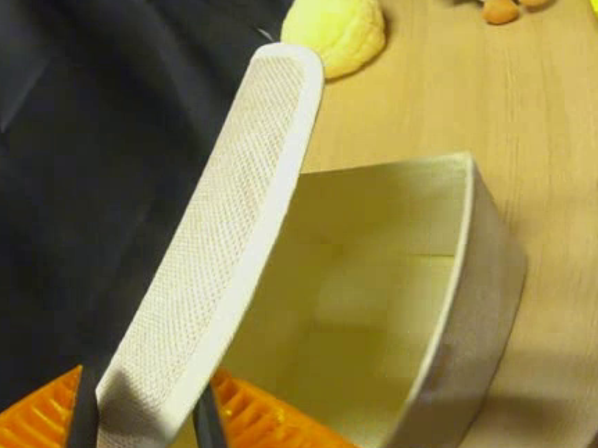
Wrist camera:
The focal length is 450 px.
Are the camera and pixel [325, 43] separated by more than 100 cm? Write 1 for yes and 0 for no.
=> 0
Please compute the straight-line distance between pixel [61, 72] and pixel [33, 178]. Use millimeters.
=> 288
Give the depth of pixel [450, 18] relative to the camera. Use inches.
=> 23
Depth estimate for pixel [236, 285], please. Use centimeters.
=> 13
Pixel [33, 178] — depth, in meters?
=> 0.82
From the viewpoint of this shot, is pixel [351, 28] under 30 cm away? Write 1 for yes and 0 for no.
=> 0
